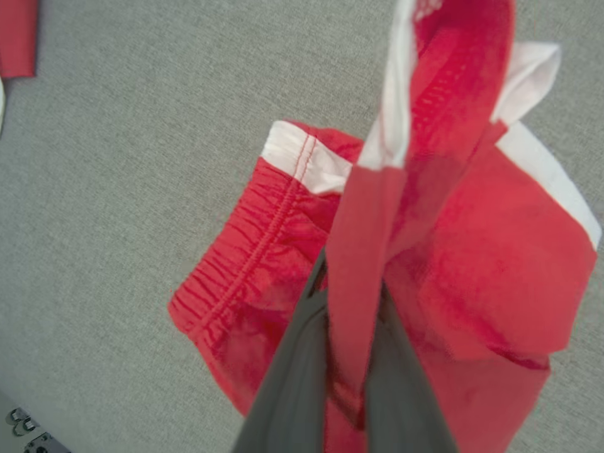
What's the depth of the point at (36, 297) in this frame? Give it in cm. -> 22.6 cm.
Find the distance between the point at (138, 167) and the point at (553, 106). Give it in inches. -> 9.4 in.
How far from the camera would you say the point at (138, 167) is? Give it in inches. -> 7.8 in.
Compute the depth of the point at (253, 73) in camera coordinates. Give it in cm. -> 18.1 cm.
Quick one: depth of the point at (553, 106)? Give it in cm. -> 14.9 cm.
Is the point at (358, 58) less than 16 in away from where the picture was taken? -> Yes.
